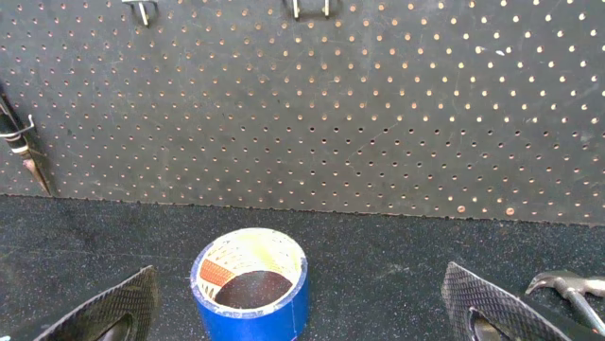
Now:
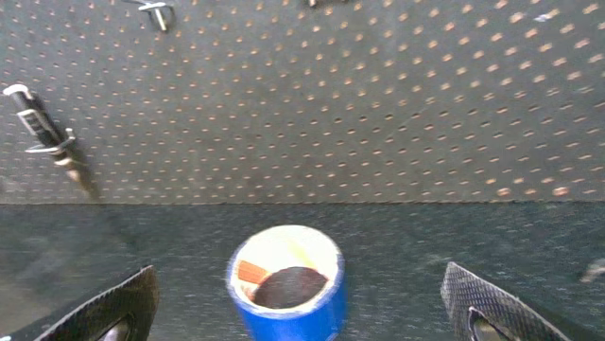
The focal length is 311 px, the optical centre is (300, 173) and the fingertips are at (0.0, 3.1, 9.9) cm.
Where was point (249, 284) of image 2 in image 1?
[212, 285]
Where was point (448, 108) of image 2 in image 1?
[415, 126]
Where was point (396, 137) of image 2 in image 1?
[366, 150]
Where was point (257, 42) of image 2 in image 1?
[240, 46]
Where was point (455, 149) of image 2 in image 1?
[419, 165]
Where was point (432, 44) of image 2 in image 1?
[404, 65]
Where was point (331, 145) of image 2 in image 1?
[304, 153]
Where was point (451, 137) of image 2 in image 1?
[416, 154]
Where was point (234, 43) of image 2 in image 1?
[217, 45]
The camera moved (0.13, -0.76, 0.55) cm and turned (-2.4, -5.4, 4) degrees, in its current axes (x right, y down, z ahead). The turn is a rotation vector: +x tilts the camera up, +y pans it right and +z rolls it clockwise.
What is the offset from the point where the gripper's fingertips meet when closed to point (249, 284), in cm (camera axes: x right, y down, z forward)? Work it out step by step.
In image 1: (212, 285)
Lens distortion: small, but there's too little parallax to triangulate reliably
Depth: about 26.4 cm
Right of the camera = (x - centre x) * depth / focal length = (249 - 300) * 26.4 / 311 = -4.3 cm
Down from the camera = (y - centre y) * depth / focal length = (284 - 173) * 26.4 / 311 = 9.4 cm
From the fingertips = (right, down, depth) - fingertips = (-4.3, 9.4, 26.4) - (0.0, 3.1, 9.9) = (-4.3, 6.3, 16.5) cm
Between the fingers? no
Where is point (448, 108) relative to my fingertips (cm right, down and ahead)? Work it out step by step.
In image 1: (415, 126)
Lens distortion: small
Corrected for the turn = (415, 126) rotated by (2.4, 5.4, -4) degrees = (446, 101)
Shift in y = 101 - 108 = -7 px, too small to triangulate
Depth: about 29.3 cm
Right of the camera = (x - centre x) * depth / focal length = (448 - 300) * 29.3 / 311 = 13.9 cm
Down from the camera = (y - centre y) * depth / focal length = (108 - 173) * 29.3 / 311 = -6.1 cm
From the fingertips = (right, down, depth) - fingertips = (13.9, -6.1, 29.3) - (0.0, 3.1, 9.9) = (13.9, -9.2, 19.4) cm
Between the fingers? no
